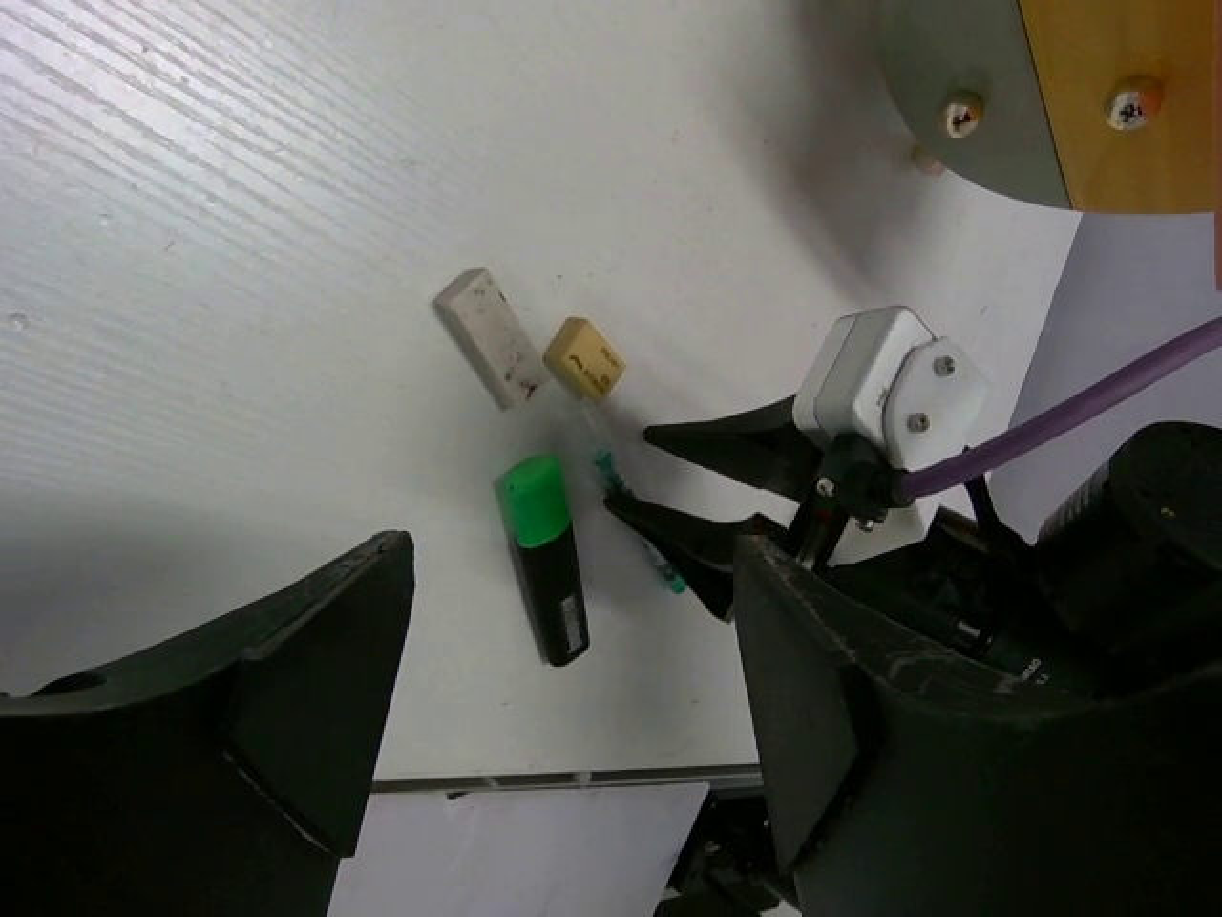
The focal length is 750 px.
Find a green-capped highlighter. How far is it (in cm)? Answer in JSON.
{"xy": [531, 488], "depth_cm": 30.8}
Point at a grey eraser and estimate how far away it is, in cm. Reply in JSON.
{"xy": [472, 306], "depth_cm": 27.2}
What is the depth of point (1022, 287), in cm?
68.8
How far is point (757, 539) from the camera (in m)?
0.139
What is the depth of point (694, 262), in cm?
36.5
